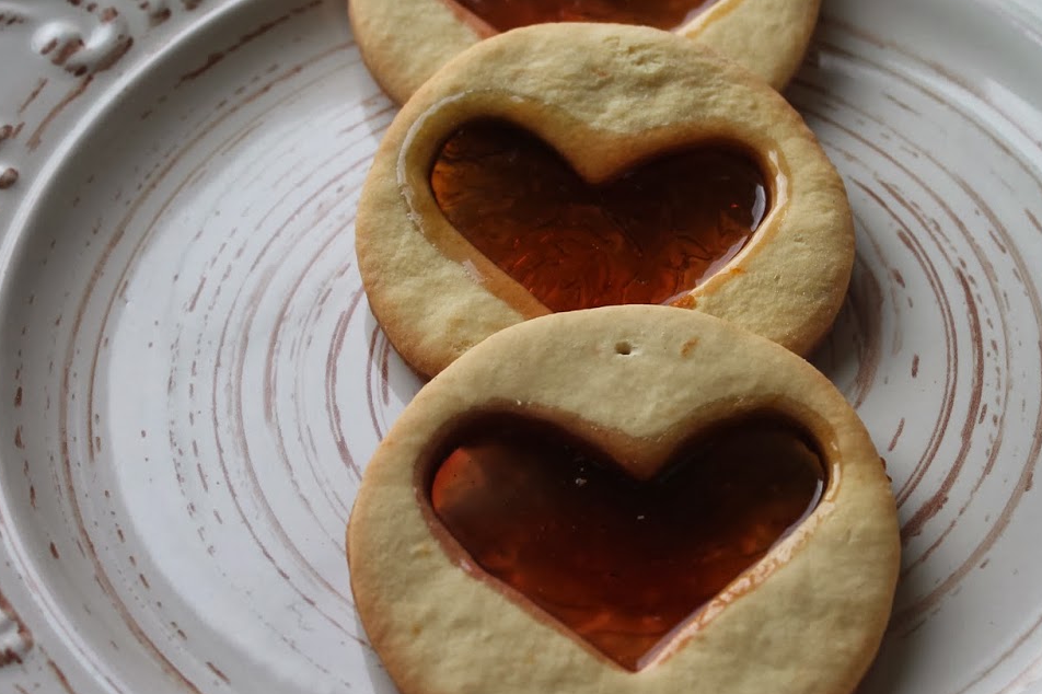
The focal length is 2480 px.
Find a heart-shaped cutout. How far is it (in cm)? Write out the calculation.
Location: (624, 520)
Endpoints: (441, 523), (809, 512)
Apparent size = sqrt((809 - 441)**2 + (523 - 512)**2) = 368 px
Actual size ~ 5.4 cm
Distance = focal length * actual size / apparent size = 2480 * 5.4 / 368 = 36.4 cm
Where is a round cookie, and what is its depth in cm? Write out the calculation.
Location: (715, 652)
Endpoints: (352, 574), (899, 547)
Apparent size = sqrt((899 - 352)**2 + (574 - 547)**2) = 548 px
Actual size ~ 7.8 cm
Distance = focal length * actual size / apparent size = 2480 * 7.8 / 548 = 35.3 cm
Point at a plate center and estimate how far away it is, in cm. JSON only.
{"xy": [303, 386], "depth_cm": 39.6}
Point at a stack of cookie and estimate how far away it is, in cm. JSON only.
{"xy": [606, 302], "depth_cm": 38.7}
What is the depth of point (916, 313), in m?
0.40
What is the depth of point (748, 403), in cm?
36.5
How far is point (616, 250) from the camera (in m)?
0.39
